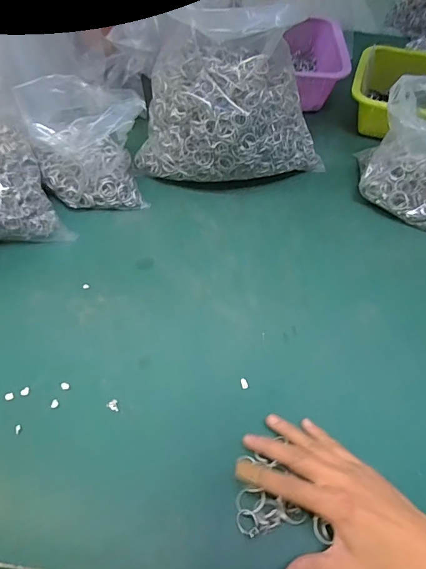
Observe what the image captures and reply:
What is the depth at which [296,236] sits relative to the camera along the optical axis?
530 millimetres

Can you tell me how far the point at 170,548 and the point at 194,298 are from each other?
239mm

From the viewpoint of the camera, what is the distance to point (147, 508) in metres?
0.348

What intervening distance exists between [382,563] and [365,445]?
10.2 cm

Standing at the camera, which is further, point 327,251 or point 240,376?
point 327,251

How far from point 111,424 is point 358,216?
40.5 centimetres

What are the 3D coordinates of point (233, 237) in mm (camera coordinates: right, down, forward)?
(26, -60, 528)

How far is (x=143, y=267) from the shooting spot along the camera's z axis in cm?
49.4

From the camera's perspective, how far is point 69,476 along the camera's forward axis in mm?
354

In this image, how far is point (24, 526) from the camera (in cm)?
33.0

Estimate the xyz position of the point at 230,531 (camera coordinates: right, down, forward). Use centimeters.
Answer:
(1.5, 20.3, 34.0)

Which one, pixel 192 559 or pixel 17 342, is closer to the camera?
pixel 192 559

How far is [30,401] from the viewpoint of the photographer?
1.287 feet

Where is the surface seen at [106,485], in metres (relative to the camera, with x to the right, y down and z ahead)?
(-0.092, 0.173, 0.354)

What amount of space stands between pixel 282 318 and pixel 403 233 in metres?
0.220

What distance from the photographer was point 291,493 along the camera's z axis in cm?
31.5

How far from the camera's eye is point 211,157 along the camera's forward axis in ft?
1.708

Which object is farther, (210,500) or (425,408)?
(425,408)

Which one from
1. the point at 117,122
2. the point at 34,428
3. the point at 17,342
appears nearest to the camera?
the point at 34,428

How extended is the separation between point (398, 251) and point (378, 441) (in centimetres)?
25.1

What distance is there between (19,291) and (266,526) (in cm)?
34.9

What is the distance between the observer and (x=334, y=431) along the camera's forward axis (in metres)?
0.381

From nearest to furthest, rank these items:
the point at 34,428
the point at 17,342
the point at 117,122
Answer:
the point at 34,428 < the point at 17,342 < the point at 117,122
